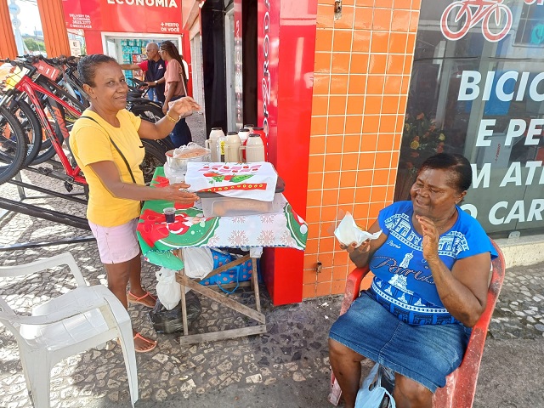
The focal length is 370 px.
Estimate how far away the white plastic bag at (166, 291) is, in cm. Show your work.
Endpoints: (166, 268), (168, 310)
Actual size ~ 25.3 cm
Size in the image = sqrt((168 - 166)**2 + (310 - 268)**2) = 42 px
Distance from the camera = focal length * actual size / size in the image = 370 * 25.3 / 42 = 222.9 cm
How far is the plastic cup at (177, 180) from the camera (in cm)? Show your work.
Endpoints: (169, 180), (184, 178)
Actual size ~ 8.9 cm
Size in the image = sqrt((184 - 169)**2 + (180 - 178)**2) = 15 px
Distance from the camera = focal length * actual size / size in the image = 370 * 8.9 / 15 = 219.5 cm
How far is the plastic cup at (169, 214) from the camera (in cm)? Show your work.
Endpoints: (169, 207), (169, 223)
Actual size ~ 7.8 cm
Size in the image = 223 - 207 = 16 px
Distance from the camera = focal length * actual size / size in the image = 370 * 7.8 / 16 = 180.4 cm
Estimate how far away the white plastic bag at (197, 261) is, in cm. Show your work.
Endpoints: (200, 247), (200, 279)
Actual size ~ 19.2 cm
Size in the image = 279 - 247 = 32 px
Distance from the camera = focal length * actual size / size in the image = 370 * 19.2 / 32 = 222.0 cm
